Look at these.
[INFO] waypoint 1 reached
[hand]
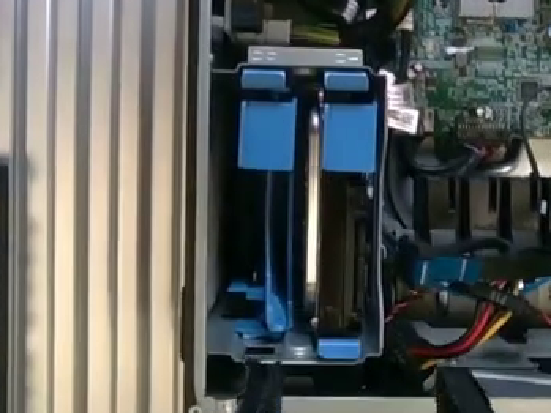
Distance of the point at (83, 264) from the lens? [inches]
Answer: Approx. 16.3 inches
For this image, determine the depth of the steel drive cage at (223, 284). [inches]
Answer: Approx. 11.9 inches
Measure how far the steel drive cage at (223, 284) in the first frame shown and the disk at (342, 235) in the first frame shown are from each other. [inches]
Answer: Approx. 3.1 inches
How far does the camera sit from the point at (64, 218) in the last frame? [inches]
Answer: Approx. 16.1 inches
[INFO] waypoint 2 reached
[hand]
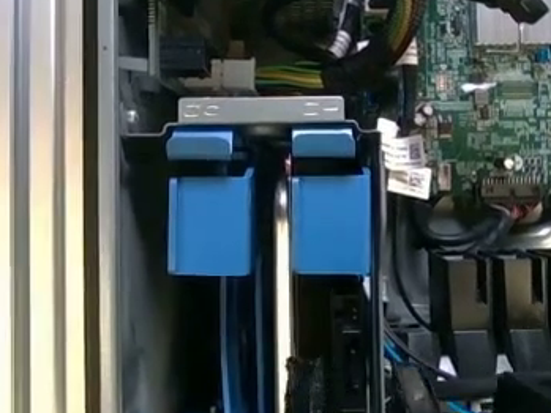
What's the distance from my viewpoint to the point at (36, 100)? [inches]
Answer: Approx. 13.1 inches
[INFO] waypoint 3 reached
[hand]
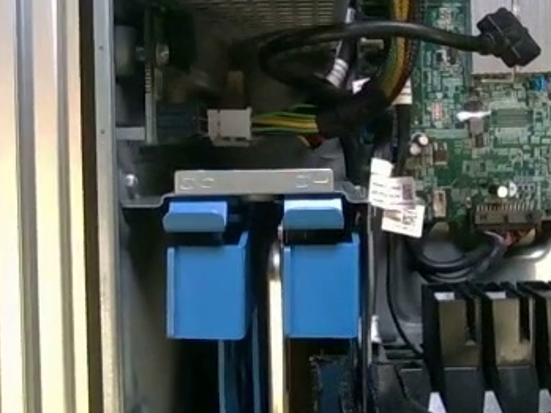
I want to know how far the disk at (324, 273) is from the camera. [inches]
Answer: Approx. 6.9 inches
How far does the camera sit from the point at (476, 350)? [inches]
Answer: Approx. 9.4 inches
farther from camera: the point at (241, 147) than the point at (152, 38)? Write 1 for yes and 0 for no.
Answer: 1
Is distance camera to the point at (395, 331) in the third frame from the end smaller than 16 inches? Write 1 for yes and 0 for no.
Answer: 1
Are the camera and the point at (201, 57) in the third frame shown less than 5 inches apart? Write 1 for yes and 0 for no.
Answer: 0
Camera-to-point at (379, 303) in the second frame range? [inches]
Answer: Approx. 6.9 inches
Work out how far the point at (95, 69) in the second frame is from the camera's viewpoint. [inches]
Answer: Approx. 6.1 inches
